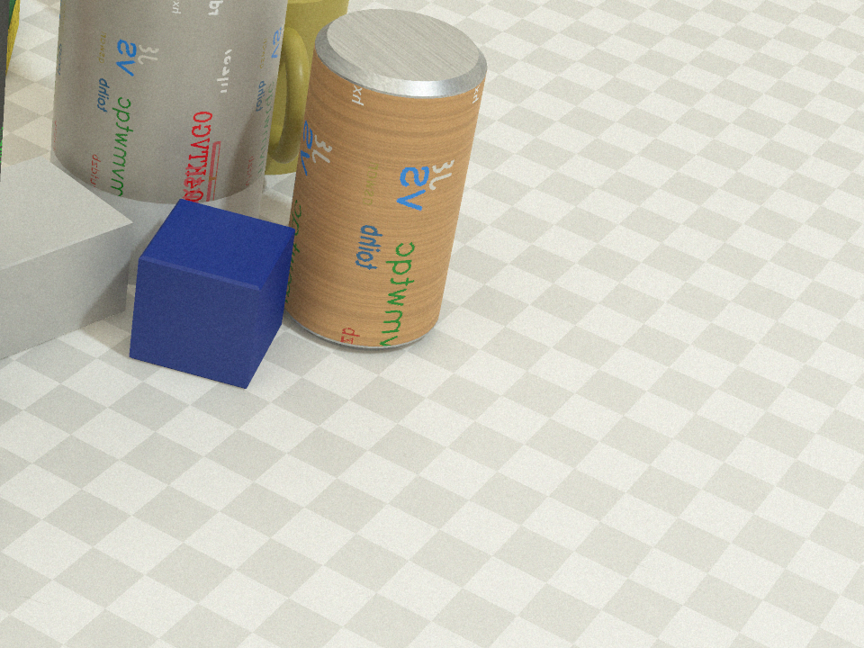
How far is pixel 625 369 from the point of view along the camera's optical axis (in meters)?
0.860

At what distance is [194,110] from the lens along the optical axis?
2.662 feet

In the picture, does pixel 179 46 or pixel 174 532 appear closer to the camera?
pixel 174 532

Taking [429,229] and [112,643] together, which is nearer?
[112,643]

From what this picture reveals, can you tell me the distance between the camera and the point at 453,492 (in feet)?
2.546

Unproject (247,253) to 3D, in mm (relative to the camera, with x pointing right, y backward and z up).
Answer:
(-70, -799, 27)

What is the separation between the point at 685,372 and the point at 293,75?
0.670ft

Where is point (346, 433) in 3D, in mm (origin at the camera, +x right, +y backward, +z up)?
(-32, -795, -41)

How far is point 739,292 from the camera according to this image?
0.924 meters

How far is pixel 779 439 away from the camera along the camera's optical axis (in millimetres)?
837

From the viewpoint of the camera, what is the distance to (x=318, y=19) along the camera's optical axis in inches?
35.67

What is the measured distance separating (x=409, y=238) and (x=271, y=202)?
13.0 cm

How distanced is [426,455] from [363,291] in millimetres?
73

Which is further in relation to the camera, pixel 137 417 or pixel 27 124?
pixel 27 124

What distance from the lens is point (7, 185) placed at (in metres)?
0.820

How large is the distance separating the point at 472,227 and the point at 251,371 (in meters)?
0.165

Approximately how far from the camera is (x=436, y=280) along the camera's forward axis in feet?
2.740

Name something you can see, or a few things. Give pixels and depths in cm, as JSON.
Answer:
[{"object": "cube", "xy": [211, 292], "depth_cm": 78.7}]
